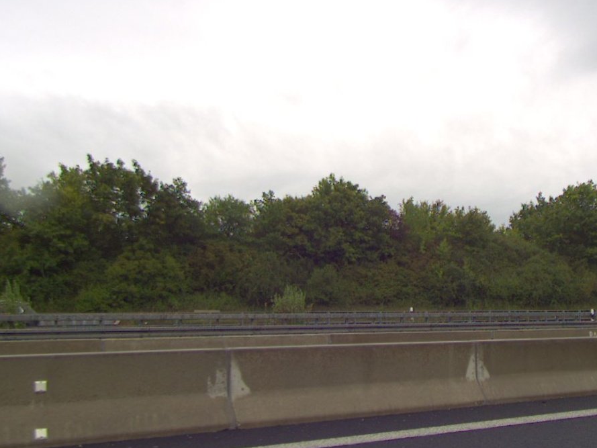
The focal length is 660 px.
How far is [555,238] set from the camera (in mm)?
72693

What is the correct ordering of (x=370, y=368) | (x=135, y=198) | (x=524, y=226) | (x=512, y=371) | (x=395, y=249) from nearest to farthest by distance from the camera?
1. (x=370, y=368)
2. (x=512, y=371)
3. (x=135, y=198)
4. (x=395, y=249)
5. (x=524, y=226)

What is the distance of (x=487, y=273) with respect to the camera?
62178mm

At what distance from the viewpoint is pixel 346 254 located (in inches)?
2345

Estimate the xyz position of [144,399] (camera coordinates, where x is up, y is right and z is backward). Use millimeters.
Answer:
(-1696, -1533, -6598)

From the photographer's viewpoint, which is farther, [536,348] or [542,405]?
[536,348]

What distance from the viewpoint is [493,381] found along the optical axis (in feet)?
28.5

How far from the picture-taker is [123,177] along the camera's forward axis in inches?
2075

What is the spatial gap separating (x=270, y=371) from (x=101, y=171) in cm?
4991

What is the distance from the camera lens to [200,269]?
176 feet

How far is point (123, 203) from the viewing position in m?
52.5

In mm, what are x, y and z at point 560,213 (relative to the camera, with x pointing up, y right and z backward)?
(1091, 28891, -71741)

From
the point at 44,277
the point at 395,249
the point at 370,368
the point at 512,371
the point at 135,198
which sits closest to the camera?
the point at 370,368

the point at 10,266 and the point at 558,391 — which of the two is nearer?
the point at 558,391

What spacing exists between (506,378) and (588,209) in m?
67.9

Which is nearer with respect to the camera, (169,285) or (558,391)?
(558,391)

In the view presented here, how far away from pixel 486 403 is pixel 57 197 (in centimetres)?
4901

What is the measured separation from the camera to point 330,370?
299 inches

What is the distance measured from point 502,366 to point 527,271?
5761 centimetres

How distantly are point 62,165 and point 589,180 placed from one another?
183ft

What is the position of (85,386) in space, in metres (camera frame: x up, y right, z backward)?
(-1.50, -2.04, -6.36)

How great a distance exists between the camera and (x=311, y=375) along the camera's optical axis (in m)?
7.47

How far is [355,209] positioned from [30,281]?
27550 millimetres
